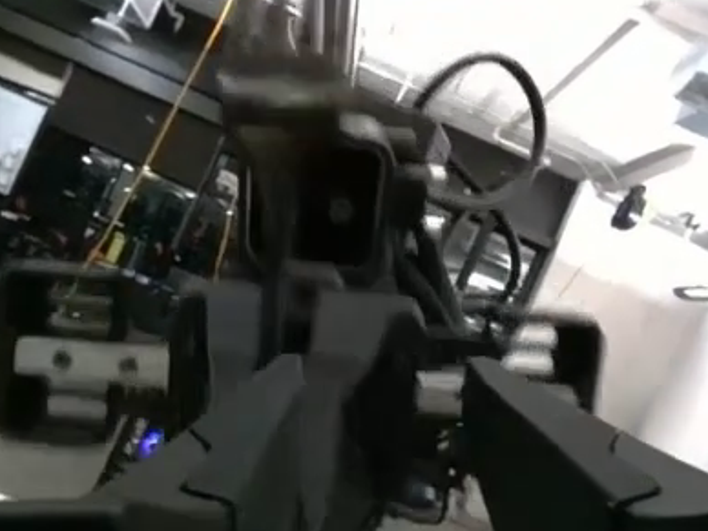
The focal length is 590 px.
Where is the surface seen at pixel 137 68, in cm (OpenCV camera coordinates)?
(-184.6, -167.6, 499.0)

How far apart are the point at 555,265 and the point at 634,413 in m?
1.378

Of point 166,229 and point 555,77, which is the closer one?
point 555,77

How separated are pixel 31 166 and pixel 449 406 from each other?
532.9 cm

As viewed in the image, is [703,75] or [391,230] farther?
[703,75]

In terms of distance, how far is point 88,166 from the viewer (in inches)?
188.34

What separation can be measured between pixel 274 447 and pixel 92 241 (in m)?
4.687

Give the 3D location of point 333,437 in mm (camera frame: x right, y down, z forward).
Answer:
(-6, 46, 158)

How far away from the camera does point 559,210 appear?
5437 millimetres

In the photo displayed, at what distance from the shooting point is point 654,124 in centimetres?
399.1

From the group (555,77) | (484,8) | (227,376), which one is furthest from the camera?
(555,77)

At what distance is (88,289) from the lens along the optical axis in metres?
0.189

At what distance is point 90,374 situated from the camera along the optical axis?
0.593ft

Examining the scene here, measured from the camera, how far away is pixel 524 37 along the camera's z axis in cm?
361.3

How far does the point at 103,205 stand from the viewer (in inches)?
185.89

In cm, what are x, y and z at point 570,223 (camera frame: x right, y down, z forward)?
(189.6, -36.6, 529.1)

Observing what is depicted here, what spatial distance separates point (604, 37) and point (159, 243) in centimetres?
346.2

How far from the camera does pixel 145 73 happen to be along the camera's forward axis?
4.998m

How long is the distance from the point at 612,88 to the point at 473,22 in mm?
965

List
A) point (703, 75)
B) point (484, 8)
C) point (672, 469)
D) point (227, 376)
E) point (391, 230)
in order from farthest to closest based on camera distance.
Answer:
1. point (484, 8)
2. point (703, 75)
3. point (391, 230)
4. point (227, 376)
5. point (672, 469)

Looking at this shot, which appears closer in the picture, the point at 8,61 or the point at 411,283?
the point at 411,283

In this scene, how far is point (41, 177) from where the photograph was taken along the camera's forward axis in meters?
4.733

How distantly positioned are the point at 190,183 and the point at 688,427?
167.20 inches
